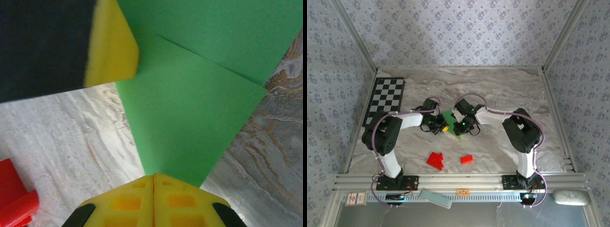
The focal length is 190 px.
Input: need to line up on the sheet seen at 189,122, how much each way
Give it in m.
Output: right: 0.017, then up: 0.029
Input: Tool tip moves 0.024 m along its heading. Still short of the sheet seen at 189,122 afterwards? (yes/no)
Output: No
